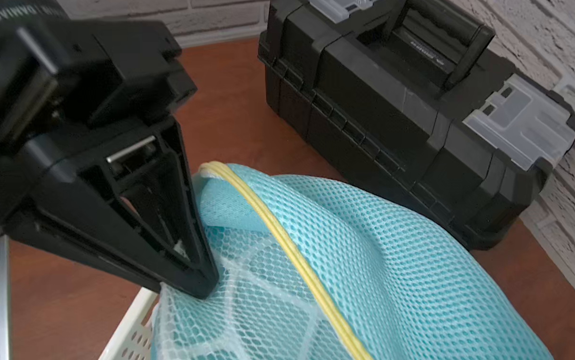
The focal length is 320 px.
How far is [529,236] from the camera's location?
0.479 meters

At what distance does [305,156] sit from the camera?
0.521m

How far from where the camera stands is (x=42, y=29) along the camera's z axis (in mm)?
100

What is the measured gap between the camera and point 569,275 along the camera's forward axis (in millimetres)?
449

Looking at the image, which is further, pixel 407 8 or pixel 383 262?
pixel 407 8

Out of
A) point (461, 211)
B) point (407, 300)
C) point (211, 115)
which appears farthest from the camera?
point (211, 115)

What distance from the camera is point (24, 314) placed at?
1.211 feet

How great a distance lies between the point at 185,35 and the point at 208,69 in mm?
157

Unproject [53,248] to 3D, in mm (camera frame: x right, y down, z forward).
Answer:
(-96, 27, 137)

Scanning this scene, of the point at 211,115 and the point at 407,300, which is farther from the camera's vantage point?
the point at 211,115

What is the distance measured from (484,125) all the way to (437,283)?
25.8 cm

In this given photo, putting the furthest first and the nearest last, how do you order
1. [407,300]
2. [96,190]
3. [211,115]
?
[211,115], [407,300], [96,190]

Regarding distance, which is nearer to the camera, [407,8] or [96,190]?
[96,190]

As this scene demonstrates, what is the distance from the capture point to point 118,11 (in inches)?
24.91

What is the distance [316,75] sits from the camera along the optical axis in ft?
1.419

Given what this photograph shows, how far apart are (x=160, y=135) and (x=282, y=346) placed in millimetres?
101

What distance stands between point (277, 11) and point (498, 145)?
0.311 metres

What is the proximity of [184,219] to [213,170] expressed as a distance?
2.8 cm

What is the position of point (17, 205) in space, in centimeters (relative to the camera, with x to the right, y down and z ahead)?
(-9.7, 0.9, 12.3)

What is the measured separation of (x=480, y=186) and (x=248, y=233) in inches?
10.79

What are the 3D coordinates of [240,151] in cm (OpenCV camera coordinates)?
(-7.2, -3.9, 51.5)

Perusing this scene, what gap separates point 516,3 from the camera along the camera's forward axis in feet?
1.611

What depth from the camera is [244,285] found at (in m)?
0.153
